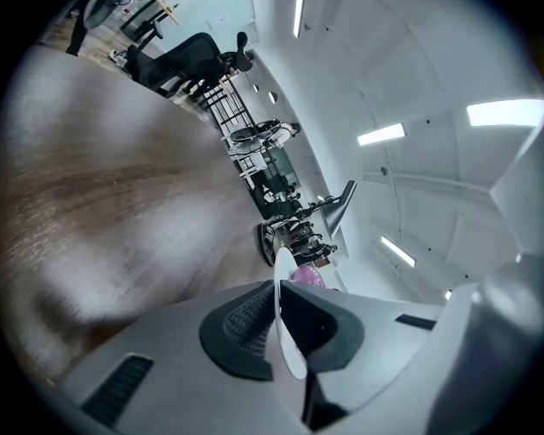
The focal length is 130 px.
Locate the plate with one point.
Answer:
(286, 343)

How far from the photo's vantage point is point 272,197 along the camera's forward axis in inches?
121.24

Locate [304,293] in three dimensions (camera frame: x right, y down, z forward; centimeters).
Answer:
(2.2, 5.1, 8.0)

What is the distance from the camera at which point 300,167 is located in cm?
462.8

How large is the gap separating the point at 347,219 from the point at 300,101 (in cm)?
388.9

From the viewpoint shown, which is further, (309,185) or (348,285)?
(309,185)

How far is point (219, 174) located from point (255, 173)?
130.65 inches

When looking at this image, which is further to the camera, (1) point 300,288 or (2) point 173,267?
(2) point 173,267

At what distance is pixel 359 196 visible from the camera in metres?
3.665

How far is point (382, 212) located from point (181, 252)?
4.566m

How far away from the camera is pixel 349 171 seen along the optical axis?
3.453 m

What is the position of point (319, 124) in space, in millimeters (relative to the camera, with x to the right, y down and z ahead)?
(1332, -2610, 3088)

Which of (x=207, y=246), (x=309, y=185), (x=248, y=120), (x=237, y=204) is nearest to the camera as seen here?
(x=207, y=246)

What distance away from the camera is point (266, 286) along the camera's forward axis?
94mm

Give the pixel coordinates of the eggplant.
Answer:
[306,276]

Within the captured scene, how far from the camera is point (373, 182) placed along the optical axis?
10.189 feet

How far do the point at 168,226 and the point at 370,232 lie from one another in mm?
5419

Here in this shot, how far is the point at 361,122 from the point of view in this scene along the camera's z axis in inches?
93.05

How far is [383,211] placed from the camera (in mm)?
3117
